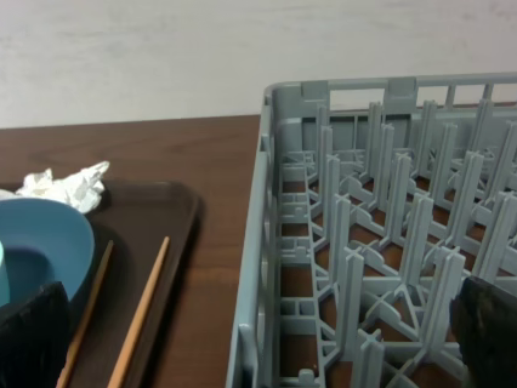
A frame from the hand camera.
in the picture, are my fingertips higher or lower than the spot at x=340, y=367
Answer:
higher
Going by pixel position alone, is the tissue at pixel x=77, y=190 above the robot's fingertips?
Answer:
yes
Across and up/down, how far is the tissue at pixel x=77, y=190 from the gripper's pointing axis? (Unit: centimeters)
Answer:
left 18.7 centimeters, down 11.8 centimeters
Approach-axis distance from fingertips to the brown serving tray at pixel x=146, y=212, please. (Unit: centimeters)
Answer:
about 28.1 centimeters
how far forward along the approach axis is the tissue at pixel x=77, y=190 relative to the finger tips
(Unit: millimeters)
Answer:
about 290 millimeters
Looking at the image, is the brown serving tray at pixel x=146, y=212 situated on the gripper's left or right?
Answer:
left
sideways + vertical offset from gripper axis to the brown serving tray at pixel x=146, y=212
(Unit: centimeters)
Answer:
left 11.5 centimeters, down 13.9 centimeters
